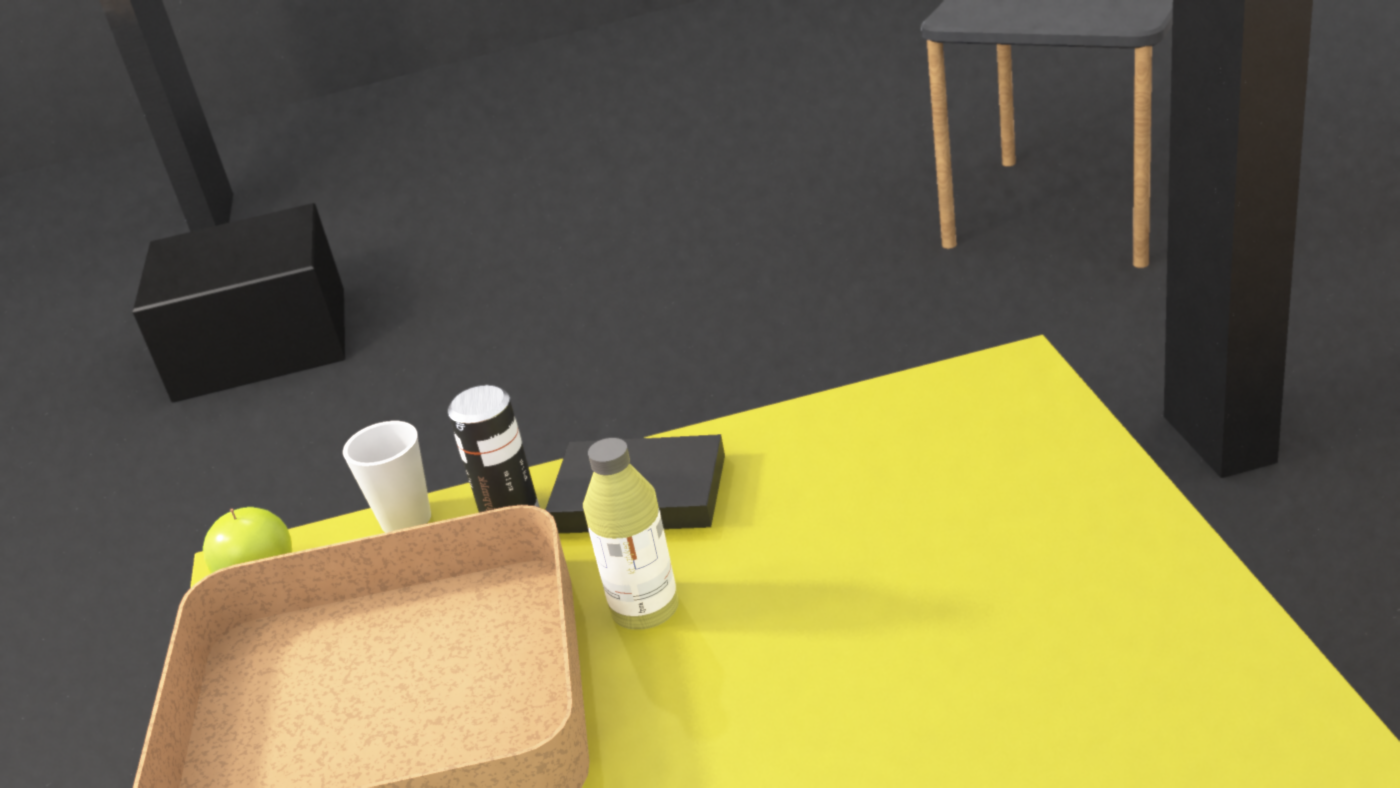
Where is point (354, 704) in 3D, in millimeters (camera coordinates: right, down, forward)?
(-270, 243, 1123)

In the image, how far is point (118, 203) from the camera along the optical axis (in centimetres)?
379.0

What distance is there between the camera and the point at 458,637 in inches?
46.05

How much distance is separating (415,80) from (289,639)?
128.80 inches

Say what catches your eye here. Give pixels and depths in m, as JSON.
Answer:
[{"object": "bottle", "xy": [628, 539], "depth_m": 1.097}, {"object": "cup", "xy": [391, 477], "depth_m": 1.260}]

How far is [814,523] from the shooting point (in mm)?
1225

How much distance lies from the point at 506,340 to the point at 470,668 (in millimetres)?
1758

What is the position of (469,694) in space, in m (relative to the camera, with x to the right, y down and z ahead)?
(-0.178, 0.233, 1.112)

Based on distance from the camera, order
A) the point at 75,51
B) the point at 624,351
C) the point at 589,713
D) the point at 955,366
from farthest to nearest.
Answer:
the point at 75,51 → the point at 624,351 → the point at 955,366 → the point at 589,713

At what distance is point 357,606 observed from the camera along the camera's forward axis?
4.014 ft

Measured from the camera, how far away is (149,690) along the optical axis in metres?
2.14

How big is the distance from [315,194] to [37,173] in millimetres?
1022

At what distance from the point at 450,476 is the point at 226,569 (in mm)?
1288

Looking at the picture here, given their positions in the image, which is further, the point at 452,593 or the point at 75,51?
the point at 75,51

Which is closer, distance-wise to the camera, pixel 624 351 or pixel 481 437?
pixel 481 437

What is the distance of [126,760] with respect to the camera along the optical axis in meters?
2.02

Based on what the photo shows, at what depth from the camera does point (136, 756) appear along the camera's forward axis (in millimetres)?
2027

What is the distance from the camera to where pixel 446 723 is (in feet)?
3.58
